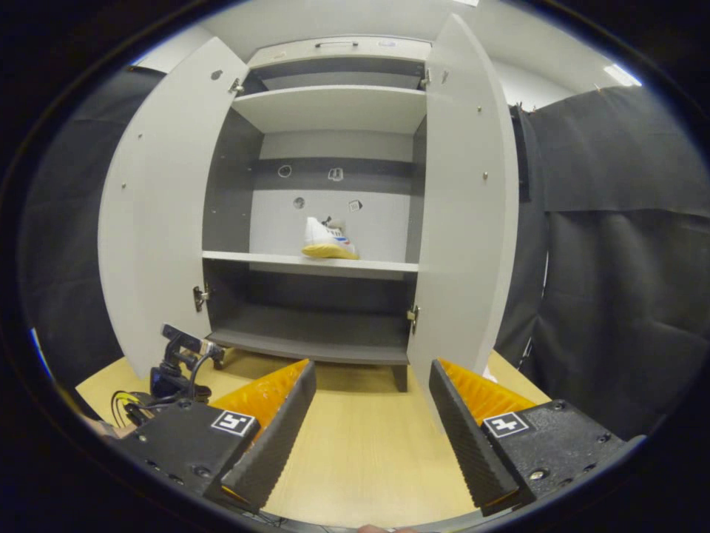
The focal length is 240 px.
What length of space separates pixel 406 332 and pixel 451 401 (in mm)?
484

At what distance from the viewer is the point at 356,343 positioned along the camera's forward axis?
0.494m

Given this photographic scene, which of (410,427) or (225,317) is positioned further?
(225,317)

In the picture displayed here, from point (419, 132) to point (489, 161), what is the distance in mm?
457

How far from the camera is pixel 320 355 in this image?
17.04 inches

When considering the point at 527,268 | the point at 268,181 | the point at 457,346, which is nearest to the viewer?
the point at 457,346

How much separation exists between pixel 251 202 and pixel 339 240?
0.411 m

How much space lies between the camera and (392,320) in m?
0.643

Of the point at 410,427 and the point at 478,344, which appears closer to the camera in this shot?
the point at 478,344

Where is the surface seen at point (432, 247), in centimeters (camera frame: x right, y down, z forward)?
(11.9, -3.4, 35.1)

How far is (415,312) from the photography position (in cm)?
41.7

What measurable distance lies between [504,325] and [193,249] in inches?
48.18

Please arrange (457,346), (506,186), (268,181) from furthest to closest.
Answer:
(268,181)
(457,346)
(506,186)

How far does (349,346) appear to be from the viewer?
0.478 metres

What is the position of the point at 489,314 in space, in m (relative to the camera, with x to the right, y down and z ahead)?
(0.116, 0.047, 0.179)

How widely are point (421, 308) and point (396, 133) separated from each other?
24.00 inches

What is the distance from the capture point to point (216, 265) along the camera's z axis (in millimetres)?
507

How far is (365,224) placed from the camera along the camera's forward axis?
2.230ft

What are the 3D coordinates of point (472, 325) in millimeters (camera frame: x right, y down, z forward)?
(115, 66, 207)

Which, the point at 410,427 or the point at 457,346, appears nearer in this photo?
the point at 457,346

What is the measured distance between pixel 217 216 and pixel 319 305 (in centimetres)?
42.1

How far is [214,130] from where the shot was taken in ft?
1.235

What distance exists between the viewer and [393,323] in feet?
2.029
